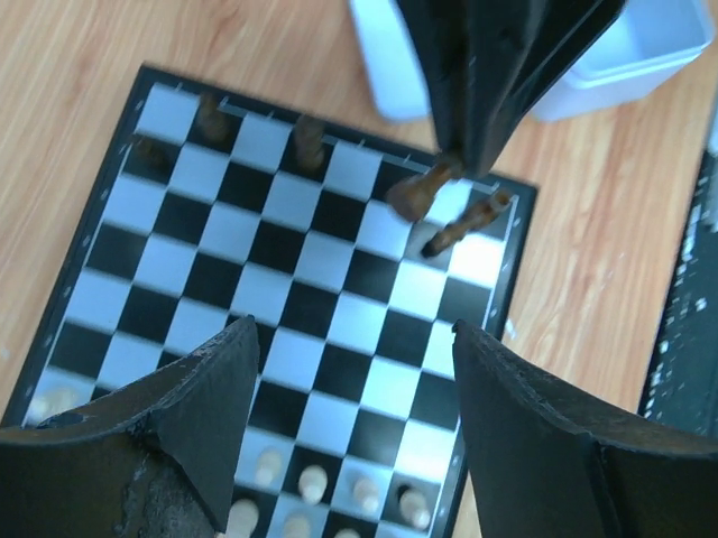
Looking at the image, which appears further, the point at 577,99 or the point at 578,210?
the point at 578,210

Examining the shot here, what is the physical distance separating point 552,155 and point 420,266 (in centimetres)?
13.5

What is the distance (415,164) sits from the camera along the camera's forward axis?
0.33m

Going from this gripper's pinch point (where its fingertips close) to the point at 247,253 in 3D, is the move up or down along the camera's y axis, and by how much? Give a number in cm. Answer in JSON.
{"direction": "up", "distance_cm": 2.8}

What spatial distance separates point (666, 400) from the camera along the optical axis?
334mm

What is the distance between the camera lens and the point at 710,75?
1.224 ft

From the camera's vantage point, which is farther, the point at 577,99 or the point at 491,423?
the point at 577,99

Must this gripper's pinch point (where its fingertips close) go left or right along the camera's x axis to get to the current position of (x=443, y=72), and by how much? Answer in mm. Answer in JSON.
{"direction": "right", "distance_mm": 31}

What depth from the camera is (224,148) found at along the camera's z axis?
1.045 feet

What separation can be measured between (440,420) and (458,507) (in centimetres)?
5.4

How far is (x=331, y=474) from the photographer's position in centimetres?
29.4

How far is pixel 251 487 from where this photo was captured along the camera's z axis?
0.29m

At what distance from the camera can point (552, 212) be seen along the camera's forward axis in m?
0.35

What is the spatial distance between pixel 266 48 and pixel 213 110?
0.09m

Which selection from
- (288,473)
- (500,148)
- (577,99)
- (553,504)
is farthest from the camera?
(577,99)

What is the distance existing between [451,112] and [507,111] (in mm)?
22

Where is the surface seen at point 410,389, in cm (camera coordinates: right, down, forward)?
(3.2, 7.6, 30.6)

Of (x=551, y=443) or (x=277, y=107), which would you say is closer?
(x=551, y=443)

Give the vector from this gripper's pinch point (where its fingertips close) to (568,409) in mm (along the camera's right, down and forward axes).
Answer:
(37, 5, -67)

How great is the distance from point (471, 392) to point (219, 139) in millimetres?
255

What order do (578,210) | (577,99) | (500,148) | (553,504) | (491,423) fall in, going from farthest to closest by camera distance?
(578,210) > (577,99) > (500,148) > (491,423) > (553,504)

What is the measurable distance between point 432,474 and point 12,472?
287mm

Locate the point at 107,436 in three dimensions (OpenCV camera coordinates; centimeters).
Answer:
(-3.2, 2.1, 6.1)

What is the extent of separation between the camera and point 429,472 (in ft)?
0.98

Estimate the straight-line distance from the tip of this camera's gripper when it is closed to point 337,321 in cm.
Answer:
16.0

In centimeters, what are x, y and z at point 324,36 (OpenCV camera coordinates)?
(-2.5, -16.9, 35.3)

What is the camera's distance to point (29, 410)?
28.7cm
